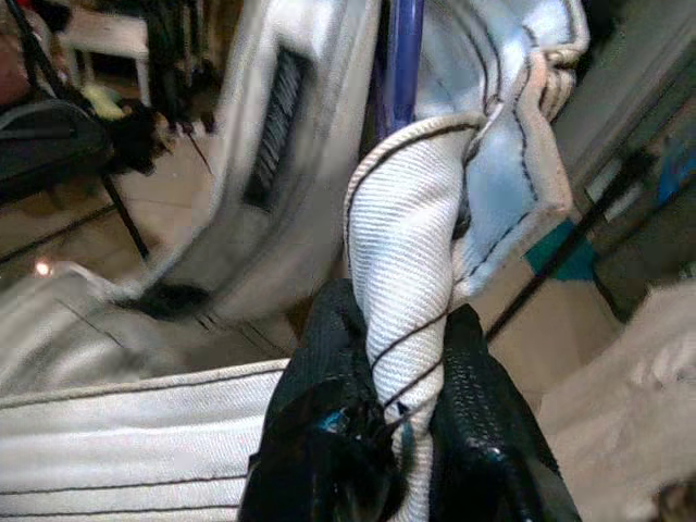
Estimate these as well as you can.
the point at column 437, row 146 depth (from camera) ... 6.8 centimeters
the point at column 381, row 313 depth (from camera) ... 6.4 centimeters
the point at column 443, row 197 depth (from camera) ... 6.8 centimeters
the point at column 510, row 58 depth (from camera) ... 9.3 centimeters
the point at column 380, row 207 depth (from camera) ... 6.8 centimeters
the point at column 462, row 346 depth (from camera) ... 6.6 centimeters
